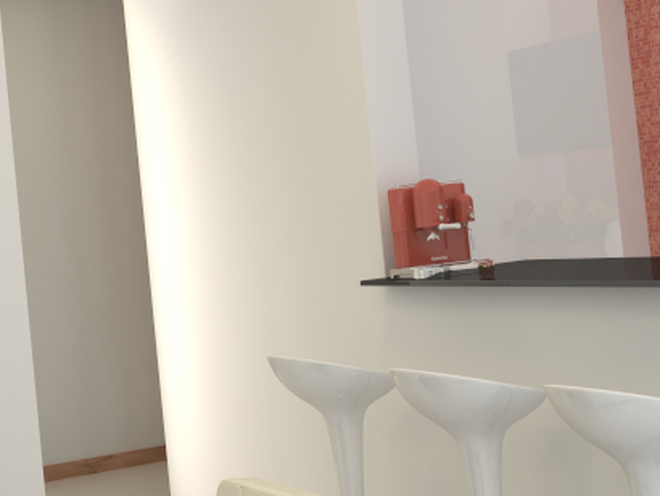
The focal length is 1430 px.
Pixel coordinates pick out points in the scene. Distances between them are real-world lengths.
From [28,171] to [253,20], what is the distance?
3171 millimetres

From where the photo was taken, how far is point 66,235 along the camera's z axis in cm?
874

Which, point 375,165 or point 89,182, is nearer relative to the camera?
point 375,165

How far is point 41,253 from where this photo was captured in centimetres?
867

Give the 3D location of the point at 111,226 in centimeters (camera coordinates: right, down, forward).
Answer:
(-137, -14, 889)

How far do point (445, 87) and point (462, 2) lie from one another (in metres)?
0.35

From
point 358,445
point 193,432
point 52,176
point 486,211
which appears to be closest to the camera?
point 358,445

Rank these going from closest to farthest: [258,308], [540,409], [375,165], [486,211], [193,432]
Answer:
[540,409], [375,165], [486,211], [258,308], [193,432]

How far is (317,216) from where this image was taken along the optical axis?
558 cm

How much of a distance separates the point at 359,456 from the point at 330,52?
1.54 m

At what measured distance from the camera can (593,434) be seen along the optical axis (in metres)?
3.38

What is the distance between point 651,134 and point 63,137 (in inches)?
140

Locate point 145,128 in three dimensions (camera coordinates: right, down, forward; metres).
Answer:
(-0.92, -0.60, 7.08)

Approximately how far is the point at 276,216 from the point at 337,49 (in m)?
0.88

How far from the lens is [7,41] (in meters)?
8.58

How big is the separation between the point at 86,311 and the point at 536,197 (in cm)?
391

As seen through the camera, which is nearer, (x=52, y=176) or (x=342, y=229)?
(x=342, y=229)

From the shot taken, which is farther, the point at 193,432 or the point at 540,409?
the point at 193,432

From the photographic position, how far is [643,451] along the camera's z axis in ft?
11.0

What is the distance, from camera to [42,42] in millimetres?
8692

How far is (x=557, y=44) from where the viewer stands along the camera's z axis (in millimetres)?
5790

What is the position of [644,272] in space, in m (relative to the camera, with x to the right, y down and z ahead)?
(0.89, 0.07, 4.08)

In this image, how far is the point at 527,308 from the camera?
175 inches
